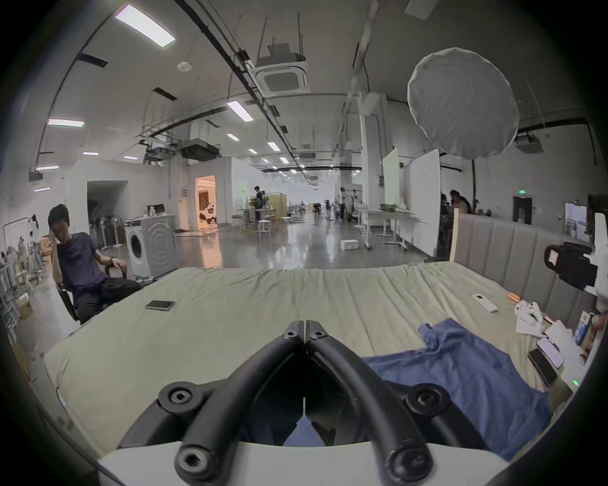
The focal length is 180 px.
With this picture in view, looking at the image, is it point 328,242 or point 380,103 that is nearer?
point 328,242

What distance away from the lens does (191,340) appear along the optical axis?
0.437m

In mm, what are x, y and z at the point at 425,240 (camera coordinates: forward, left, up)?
(2709, -2130, 55)

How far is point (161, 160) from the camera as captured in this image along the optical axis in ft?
17.719

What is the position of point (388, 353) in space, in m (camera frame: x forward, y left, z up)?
(0.393, -0.227, -0.294)

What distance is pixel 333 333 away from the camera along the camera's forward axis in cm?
50.4

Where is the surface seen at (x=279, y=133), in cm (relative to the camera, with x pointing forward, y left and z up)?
(600.6, 92.7, 417.1)

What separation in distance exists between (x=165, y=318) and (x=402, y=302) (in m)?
0.934

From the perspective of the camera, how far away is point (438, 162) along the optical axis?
206.9 centimetres

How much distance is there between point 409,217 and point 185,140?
756.8 centimetres

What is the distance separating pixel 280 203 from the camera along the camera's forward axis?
6835 millimetres

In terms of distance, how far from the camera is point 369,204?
5.591m

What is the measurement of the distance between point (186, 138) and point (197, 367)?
26.639 ft

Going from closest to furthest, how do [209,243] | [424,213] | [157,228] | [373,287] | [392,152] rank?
[373,287] → [157,228] → [424,213] → [392,152] → [209,243]

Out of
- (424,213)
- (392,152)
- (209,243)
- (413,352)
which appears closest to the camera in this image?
(413,352)

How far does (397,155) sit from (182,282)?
4.271 metres

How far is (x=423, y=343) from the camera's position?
0.397 meters

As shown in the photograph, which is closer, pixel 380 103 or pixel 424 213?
pixel 424 213

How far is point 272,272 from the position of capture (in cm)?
102.9

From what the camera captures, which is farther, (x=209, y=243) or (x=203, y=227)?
(x=203, y=227)

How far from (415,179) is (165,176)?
8.585 meters

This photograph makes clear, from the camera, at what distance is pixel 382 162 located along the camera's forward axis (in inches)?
209.77

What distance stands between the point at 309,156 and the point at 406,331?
793.1 cm
